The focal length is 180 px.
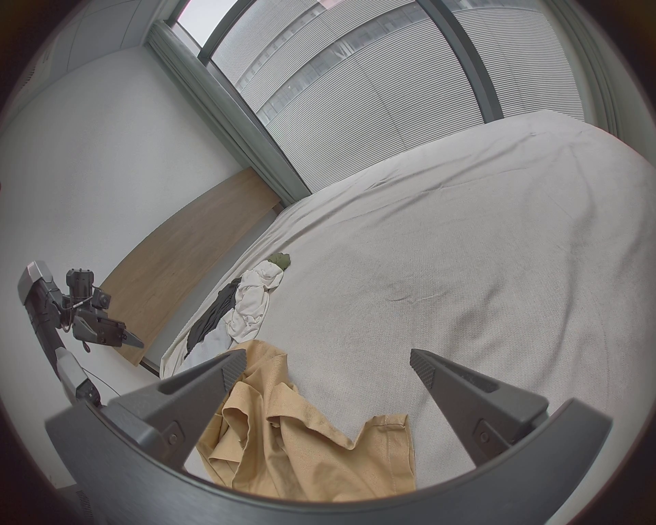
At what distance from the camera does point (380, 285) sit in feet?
0.90

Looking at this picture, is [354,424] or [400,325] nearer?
[354,424]

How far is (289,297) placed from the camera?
0.41 m

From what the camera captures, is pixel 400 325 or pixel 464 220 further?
pixel 464 220

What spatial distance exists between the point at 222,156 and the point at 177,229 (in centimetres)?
75.4

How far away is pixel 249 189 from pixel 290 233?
2.492 feet

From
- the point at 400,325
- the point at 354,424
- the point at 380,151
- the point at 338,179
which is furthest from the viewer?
the point at 338,179

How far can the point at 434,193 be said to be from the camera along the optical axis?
36.6cm

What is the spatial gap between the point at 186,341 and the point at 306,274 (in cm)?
63.6

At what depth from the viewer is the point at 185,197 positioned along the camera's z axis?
2.982 feet

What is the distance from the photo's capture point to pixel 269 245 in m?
0.84

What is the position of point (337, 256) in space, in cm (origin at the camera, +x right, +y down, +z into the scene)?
(2.3, -1.7, 41.6)

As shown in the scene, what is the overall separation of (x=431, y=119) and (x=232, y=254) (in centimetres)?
151.1

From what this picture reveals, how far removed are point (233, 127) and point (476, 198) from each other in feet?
4.97

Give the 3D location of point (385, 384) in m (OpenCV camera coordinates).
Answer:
(0.063, 0.131, 0.164)

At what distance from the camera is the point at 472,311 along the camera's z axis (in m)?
0.16

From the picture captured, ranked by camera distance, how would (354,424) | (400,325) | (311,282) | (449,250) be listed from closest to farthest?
(354,424) < (400,325) < (449,250) < (311,282)

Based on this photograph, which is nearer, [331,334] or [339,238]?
[331,334]

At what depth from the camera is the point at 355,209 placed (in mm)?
564

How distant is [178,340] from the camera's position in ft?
2.05

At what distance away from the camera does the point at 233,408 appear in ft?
0.46

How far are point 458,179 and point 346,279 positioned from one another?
370mm

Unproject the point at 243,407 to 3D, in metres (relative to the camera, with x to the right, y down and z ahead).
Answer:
(-0.087, 0.149, 0.140)
